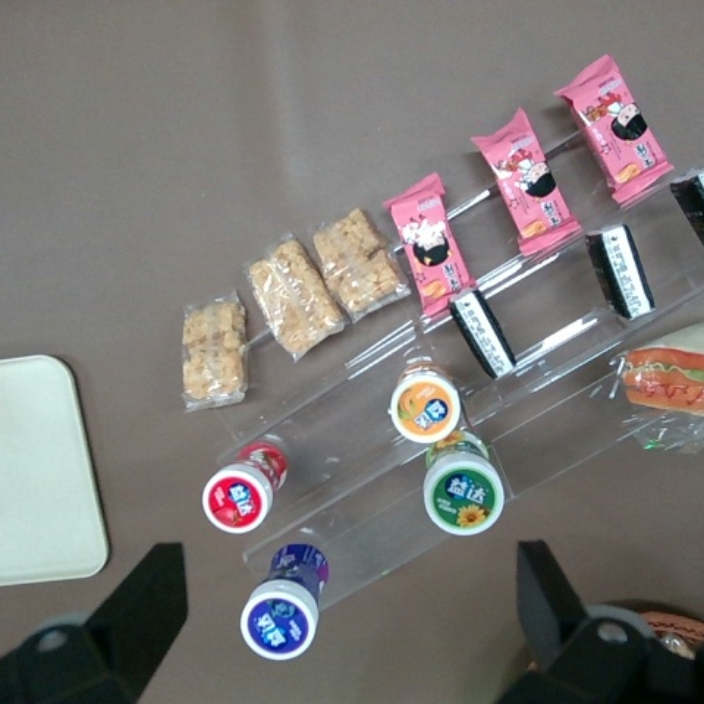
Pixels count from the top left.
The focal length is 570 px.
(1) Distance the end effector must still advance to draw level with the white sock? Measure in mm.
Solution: No white sock in view, so I can't say.
(2) If I wanted my jaws lined up with the green gum located at [464, 493], how far would I slide sideways? Measure in mm.
Solution: 58 mm right, roughly.
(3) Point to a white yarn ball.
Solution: I can't find the white yarn ball in this picture.
